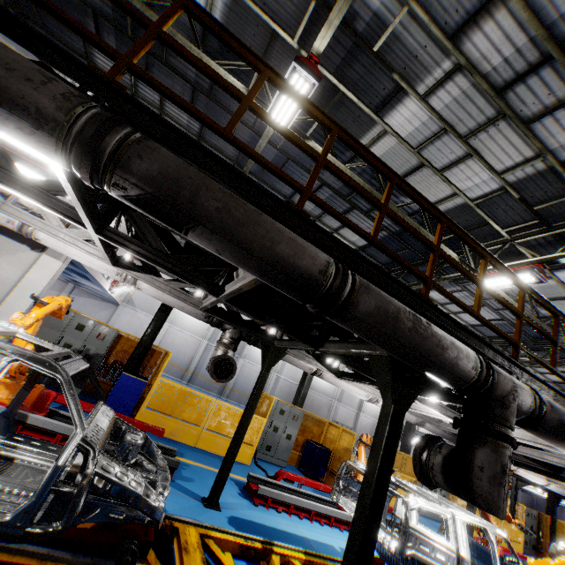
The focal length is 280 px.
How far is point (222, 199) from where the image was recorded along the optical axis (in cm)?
206

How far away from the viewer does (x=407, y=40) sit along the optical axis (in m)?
5.39

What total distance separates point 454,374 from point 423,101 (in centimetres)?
602

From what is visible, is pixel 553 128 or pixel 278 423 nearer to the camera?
pixel 553 128

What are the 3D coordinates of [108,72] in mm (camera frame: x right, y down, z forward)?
(-1477, -1776, 2393)

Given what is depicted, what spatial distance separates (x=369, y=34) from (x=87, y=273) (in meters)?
13.0

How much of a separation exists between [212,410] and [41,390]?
4.92m

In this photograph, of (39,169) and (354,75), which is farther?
(354,75)

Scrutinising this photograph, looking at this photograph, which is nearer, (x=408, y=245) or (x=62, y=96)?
(x=62, y=96)

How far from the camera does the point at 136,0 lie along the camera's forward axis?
570cm

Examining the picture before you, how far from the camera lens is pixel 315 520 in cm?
728

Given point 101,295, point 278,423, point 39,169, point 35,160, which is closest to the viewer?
point 35,160

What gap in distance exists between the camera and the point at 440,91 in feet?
19.4

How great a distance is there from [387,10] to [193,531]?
926 cm

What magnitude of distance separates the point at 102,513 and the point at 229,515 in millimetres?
3419

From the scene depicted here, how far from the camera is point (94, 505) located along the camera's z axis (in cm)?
309

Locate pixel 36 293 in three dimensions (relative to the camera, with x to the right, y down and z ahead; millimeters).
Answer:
(-6633, 298, 7621)

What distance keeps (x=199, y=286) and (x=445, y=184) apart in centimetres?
732

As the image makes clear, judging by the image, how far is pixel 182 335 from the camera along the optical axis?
26297 mm

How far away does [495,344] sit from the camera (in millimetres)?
14945

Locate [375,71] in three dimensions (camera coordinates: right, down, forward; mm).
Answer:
(1996, -4532, 6055)

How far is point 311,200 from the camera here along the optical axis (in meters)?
3.12

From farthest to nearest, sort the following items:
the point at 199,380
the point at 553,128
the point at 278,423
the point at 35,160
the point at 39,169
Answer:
1. the point at 199,380
2. the point at 278,423
3. the point at 553,128
4. the point at 39,169
5. the point at 35,160
